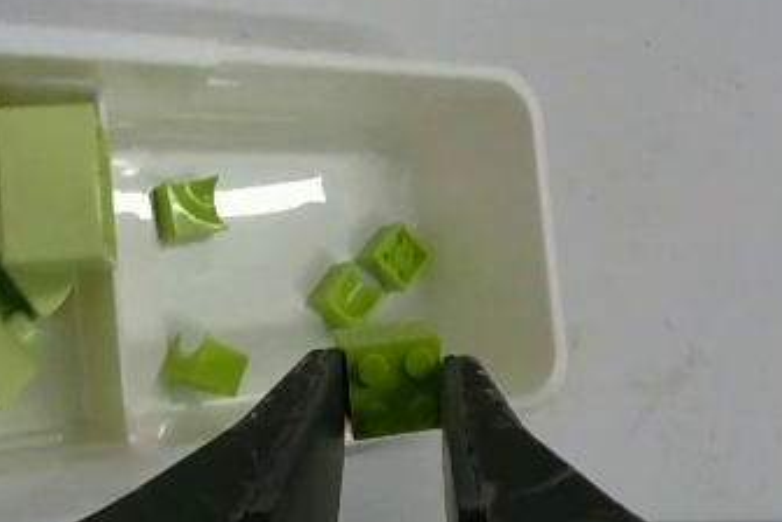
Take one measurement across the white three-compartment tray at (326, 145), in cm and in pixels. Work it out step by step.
Real size ≈ 9.7 cm
Opposite edges: (129, 36), (129, 450)
Size in the image = 450 − 36 = 414 px
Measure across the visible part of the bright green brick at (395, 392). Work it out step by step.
Real size ≈ 1.8 cm
Opposite edges: (386, 325), (401, 431)
Size in the image = √((401 − 386)² + (431 − 325)²) = 107 px
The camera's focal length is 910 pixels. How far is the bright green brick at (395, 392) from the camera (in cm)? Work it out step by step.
Distance from the camera = focal length × real size ÷ size in the image = 910 × 1.8 ÷ 107 = 15.3 cm
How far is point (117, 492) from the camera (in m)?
0.247
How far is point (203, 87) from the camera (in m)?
0.226
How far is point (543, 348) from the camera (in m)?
0.267
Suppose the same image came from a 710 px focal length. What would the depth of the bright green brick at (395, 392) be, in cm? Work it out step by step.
Distance from the camera = focal length × real size ÷ size in the image = 710 × 1.8 ÷ 107 = 11.9 cm
